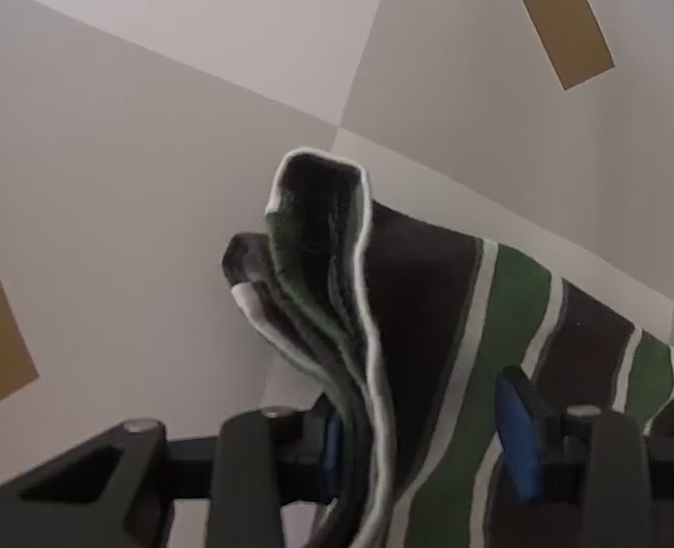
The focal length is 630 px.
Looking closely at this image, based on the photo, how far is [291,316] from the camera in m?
0.144

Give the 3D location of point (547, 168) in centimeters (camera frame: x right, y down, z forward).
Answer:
(7.8, -3.9, 22.1)

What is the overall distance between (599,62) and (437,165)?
0.110 m

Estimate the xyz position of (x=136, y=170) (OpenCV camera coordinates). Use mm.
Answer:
(-54, -27, 159)

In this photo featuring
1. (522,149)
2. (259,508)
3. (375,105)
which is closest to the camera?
(259,508)

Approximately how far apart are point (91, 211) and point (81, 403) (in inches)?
1.91

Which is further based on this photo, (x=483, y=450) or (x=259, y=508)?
(x=483, y=450)

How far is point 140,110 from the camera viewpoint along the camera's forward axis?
0.162m

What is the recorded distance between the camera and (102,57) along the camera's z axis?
0.159m

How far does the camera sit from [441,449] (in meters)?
0.162

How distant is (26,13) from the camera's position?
149 millimetres

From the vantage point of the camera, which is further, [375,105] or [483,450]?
[375,105]

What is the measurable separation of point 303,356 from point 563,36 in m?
0.182

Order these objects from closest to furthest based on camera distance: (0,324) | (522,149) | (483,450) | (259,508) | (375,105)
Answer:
1. (259,508)
2. (0,324)
3. (483,450)
4. (375,105)
5. (522,149)

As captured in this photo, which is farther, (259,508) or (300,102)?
(300,102)

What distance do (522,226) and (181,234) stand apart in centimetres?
11.6

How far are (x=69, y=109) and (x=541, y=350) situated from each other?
0.491ft

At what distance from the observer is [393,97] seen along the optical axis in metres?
0.195

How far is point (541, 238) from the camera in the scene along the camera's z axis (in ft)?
0.703

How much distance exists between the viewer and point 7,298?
0.462 ft

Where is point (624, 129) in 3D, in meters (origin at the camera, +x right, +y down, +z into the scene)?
(0.124, -0.062, 0.247)

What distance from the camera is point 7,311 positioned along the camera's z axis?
0.141 meters
